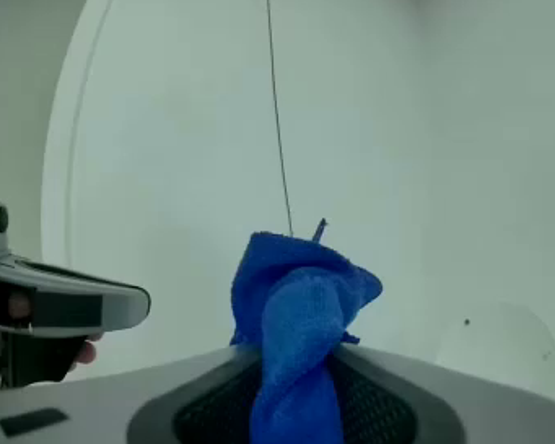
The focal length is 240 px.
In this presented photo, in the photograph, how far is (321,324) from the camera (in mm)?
91

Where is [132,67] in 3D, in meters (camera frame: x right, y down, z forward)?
(-0.469, -0.489, 0.657)

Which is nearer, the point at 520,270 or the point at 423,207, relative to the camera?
the point at 520,270

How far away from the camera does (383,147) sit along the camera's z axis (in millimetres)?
918

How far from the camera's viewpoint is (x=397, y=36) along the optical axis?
2.996 ft

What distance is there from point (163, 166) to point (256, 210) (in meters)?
0.316

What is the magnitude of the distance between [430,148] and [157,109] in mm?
1121

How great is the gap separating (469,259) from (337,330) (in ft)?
3.393

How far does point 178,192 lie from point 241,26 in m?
0.623

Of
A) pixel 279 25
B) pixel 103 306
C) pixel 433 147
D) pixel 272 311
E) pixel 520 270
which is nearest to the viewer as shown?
pixel 272 311

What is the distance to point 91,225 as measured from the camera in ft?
2.143

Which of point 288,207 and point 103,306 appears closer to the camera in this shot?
point 103,306

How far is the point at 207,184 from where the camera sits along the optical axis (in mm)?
743

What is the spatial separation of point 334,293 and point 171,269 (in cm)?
71.9

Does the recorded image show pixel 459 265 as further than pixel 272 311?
Yes

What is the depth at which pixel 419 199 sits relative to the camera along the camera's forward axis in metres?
0.989

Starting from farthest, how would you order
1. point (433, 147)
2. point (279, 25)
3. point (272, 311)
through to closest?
1. point (433, 147)
2. point (279, 25)
3. point (272, 311)

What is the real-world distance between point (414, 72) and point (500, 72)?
1.292ft

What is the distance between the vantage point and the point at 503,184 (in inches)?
26.61

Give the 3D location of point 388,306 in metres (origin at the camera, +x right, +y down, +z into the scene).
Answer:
(0.488, 0.379, 0.994)

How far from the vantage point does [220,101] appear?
739 millimetres

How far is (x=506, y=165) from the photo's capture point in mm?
660

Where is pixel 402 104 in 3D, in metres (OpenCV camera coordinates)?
(0.539, -0.516, 0.932)
